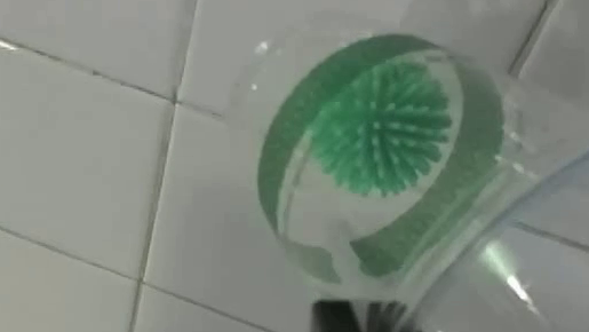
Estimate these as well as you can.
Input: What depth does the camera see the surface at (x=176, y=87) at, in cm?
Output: Roughly 33.6 centimeters.
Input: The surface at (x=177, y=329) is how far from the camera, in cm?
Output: About 43.1 centimeters from the camera.
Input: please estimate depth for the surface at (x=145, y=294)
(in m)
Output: Roughly 0.420 meters from the viewpoint.
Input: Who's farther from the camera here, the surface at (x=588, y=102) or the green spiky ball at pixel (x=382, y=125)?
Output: Probably the surface at (x=588, y=102).
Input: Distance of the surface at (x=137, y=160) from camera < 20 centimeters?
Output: no
